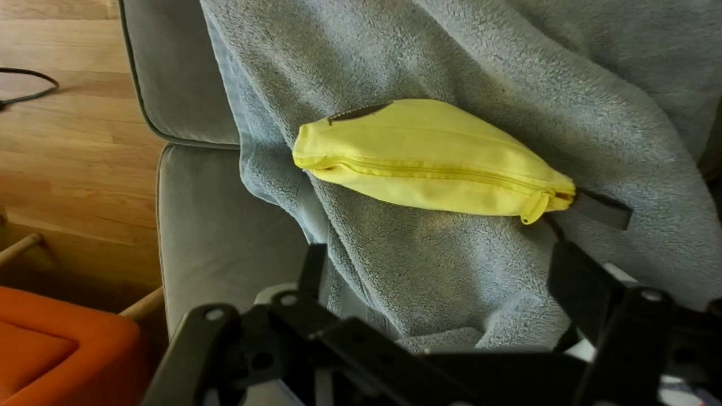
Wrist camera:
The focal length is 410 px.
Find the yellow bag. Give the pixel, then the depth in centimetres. x=435, y=155, 28.7 cm
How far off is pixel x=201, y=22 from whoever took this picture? approx. 37.7 cm
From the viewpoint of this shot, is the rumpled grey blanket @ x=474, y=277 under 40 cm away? yes
